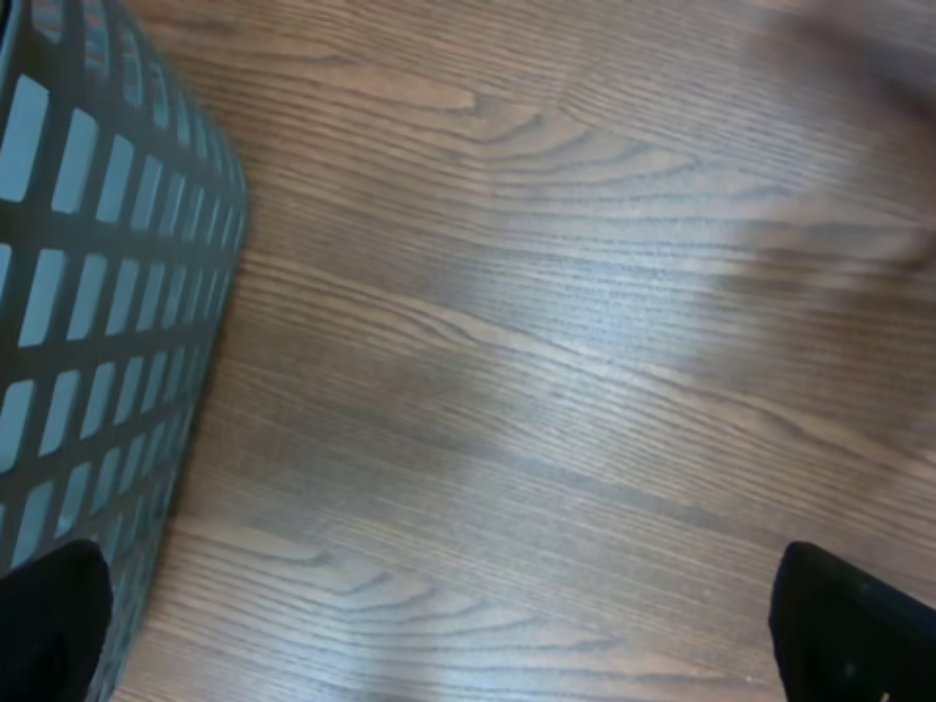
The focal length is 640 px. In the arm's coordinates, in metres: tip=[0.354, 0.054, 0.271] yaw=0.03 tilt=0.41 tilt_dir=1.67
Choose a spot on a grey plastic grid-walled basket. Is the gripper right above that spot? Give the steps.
Grey plastic grid-walled basket: pixel (69, 291)
Going straight down, the gripper lands at: (442, 389)
Gap right in the image ~ -0.104 m
Gap up in the image ~ 0.046 m
Image right, in the arm's axes = (cos(yaw), sin(yaw)) = (cos(0.03), sin(0.03)) = (1.000, 0.030)
Image up, in the arm's axes = (-sin(yaw), cos(yaw)) = (-0.030, 1.000)
Move = gap right * image right + gap up * image up = -0.104 * (1.000, 0.030) + 0.046 * (-0.030, 1.000) = (-0.105, 0.043) m
Goal = tip + move = (0.354, 0.054) + (-0.105, 0.043) = (0.249, 0.097) m
Distance to move = sqrt((-0.105)**2 + 0.043**2) = 0.113 m
Lined up (within 0.02 m)? 0.113 >= 0.02, so no
